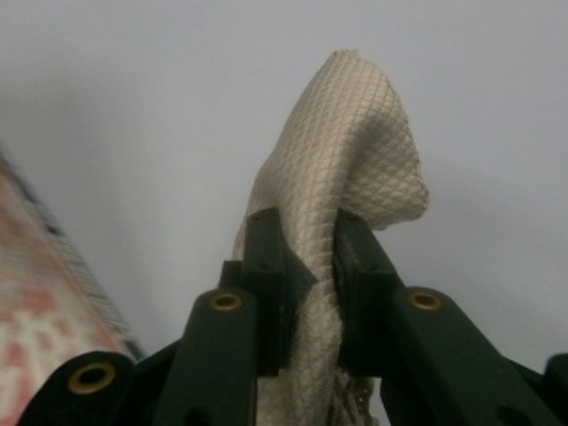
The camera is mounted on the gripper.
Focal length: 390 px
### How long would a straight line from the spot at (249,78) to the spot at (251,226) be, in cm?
~20.4 cm

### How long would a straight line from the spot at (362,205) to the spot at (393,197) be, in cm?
~0.8 cm

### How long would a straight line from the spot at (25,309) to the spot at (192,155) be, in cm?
~11.9 cm

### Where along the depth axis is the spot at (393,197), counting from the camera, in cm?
~10.8 cm

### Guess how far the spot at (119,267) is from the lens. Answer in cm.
~19.1 cm

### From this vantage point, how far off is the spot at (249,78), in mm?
~268 mm

